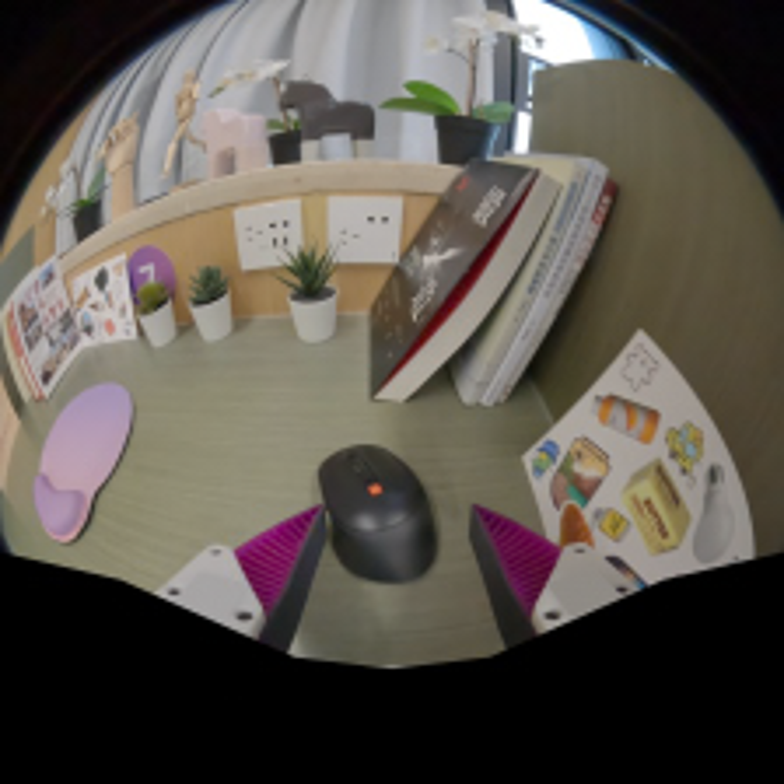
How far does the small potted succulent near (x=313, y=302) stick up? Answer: 103mm
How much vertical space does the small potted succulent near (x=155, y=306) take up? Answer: 86mm
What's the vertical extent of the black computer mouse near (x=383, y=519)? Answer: 34mm
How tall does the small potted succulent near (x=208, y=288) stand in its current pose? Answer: 94mm
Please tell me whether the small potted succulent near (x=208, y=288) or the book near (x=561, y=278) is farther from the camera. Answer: The small potted succulent
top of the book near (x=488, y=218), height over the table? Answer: 212mm
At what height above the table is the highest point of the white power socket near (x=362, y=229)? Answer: 156mm
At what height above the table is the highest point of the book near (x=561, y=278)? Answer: 218mm
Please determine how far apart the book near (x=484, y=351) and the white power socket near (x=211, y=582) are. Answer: 255mm
